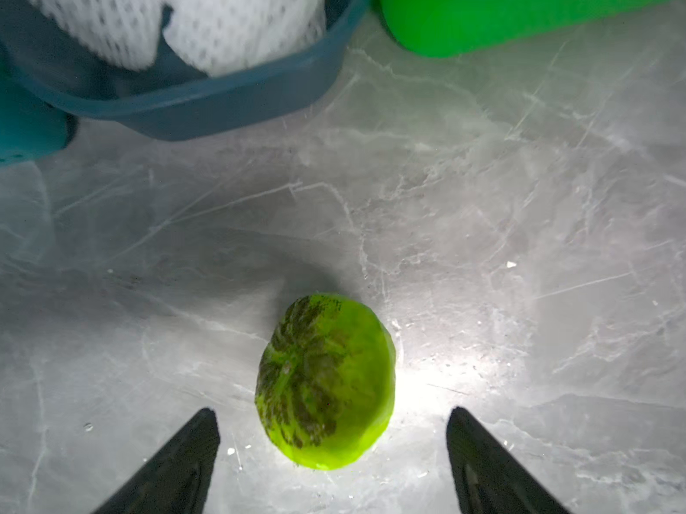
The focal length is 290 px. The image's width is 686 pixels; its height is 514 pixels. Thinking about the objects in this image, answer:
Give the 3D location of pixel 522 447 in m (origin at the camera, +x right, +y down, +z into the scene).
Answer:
(0.118, 0.118, 0.193)

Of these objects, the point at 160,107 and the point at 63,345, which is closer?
the point at 160,107

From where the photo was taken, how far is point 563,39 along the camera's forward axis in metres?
0.192

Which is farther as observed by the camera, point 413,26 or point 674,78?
point 674,78

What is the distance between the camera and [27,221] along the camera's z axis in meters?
0.176

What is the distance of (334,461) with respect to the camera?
10.8 cm

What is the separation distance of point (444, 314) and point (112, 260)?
21.3cm

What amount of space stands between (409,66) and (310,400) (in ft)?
0.623

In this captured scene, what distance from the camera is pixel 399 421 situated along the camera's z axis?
189 mm

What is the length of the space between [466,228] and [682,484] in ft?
0.722

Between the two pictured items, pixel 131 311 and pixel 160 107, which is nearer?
pixel 160 107

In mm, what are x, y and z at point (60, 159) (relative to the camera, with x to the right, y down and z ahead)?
(-176, -57, 177)

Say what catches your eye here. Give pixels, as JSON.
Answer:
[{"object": "grey-blue tub", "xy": [205, 104]}]

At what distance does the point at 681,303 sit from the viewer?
0.652 ft

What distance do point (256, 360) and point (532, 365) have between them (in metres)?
0.181

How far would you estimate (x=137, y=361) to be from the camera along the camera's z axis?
18.1 cm

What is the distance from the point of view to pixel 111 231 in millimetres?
179

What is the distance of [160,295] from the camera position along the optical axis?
0.181 m
